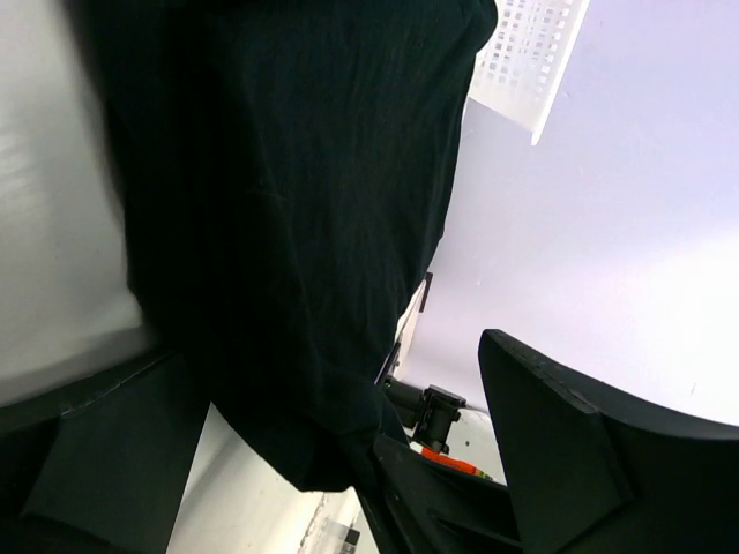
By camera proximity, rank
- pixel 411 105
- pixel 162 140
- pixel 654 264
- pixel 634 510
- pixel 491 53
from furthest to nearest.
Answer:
pixel 654 264 > pixel 491 53 > pixel 411 105 > pixel 162 140 > pixel 634 510

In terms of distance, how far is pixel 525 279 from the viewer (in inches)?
33.97

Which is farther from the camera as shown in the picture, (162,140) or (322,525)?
(322,525)

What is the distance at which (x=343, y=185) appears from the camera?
0.168 m

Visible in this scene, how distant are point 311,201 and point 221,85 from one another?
0.210ft

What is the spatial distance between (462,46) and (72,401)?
252 millimetres

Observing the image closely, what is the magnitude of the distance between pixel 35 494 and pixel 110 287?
46mm

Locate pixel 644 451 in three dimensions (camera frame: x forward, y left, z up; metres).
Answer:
(0.062, -0.039, -0.023)

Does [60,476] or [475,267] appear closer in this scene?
[60,476]

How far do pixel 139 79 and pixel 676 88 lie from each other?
2.573 feet

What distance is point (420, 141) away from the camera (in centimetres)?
25.5

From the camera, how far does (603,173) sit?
729 millimetres

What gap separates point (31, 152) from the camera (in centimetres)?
7.4

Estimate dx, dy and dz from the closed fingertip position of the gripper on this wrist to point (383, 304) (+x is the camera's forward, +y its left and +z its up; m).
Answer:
(0.104, -0.016, 0.006)

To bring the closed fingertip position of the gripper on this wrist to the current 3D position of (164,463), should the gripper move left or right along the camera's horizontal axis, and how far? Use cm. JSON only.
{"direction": "left", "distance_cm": 4.4}

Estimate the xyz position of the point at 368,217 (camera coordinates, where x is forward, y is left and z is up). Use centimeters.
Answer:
(21.2, -0.2, 3.1)

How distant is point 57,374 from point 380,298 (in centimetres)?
16.9

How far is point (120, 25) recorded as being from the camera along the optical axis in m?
0.079

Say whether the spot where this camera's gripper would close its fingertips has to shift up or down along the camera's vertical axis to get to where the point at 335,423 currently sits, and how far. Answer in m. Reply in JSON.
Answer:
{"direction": "down", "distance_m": 0.031}

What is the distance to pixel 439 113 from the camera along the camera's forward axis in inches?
10.45

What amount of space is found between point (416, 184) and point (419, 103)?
0.051m

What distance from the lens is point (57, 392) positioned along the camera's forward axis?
8.9 cm

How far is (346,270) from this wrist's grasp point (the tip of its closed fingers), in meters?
0.051

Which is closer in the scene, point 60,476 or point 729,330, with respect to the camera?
point 60,476

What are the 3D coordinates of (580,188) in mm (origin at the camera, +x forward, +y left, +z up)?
(751, -362, 160)

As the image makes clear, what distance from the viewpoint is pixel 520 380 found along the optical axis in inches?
4.33

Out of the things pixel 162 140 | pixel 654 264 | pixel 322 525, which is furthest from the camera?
pixel 654 264
